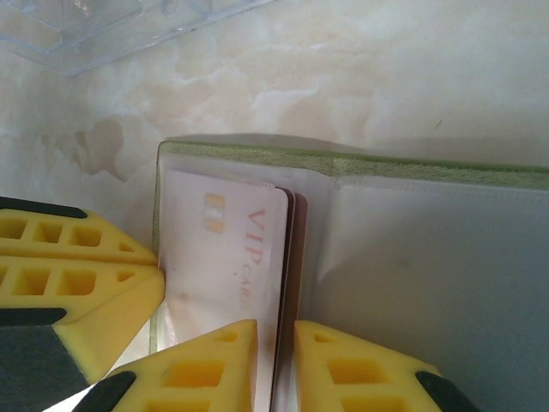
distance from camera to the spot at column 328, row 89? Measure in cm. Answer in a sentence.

The spot at column 328, row 89 lies at roughly 9.4 cm from the camera.

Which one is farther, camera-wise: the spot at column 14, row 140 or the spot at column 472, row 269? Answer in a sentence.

Between the spot at column 14, row 140 and the spot at column 472, row 269, the more distant from the lens is the spot at column 14, row 140.

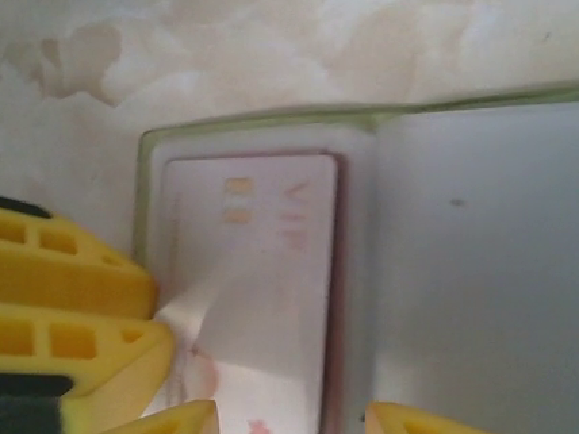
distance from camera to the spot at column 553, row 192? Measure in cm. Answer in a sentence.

The spot at column 553, row 192 lies at roughly 11.0 cm from the camera.

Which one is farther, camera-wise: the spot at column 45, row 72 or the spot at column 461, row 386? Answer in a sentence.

Between the spot at column 45, row 72 and the spot at column 461, row 386, the more distant from the lens is the spot at column 45, row 72.

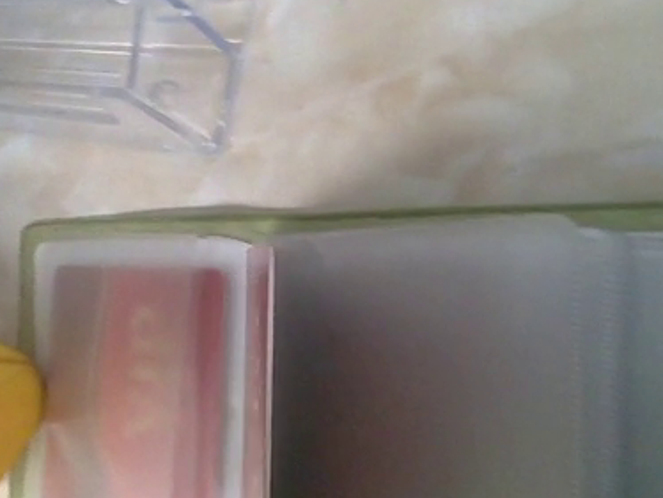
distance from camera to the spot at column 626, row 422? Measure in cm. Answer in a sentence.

The spot at column 626, row 422 lies at roughly 11.5 cm from the camera.

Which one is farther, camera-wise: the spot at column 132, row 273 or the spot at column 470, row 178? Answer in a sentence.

Between the spot at column 132, row 273 and the spot at column 470, row 178, the more distant from the lens is the spot at column 132, row 273.

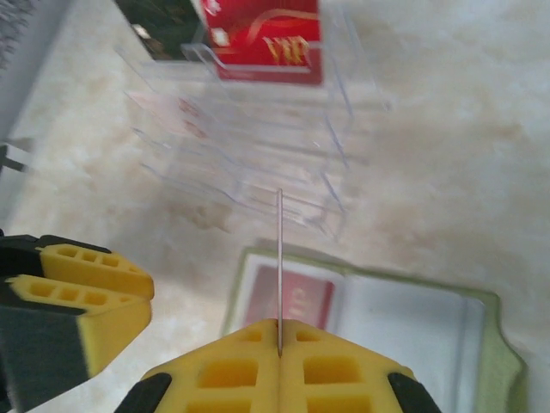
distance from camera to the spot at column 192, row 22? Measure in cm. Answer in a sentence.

The spot at column 192, row 22 lies at roughly 22.5 cm from the camera.

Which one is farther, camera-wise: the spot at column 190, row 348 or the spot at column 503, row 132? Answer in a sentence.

Between the spot at column 190, row 348 and the spot at column 503, row 132, the more distant from the lens is the spot at column 190, row 348.

